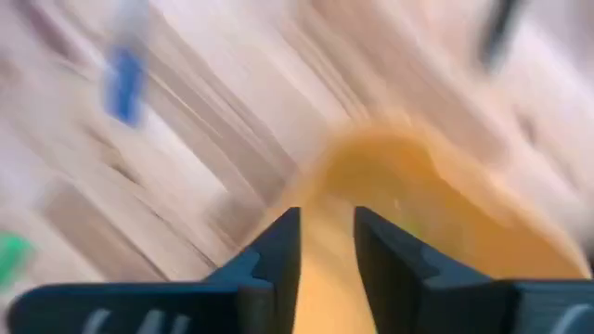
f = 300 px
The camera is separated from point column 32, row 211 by 25.3 cm.
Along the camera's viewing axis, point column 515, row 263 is 20.0 cm out.
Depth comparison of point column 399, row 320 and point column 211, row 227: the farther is point column 211, row 227.
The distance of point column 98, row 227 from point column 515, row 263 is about 31.6 cm.
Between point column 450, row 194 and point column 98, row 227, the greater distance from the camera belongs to point column 98, row 227.
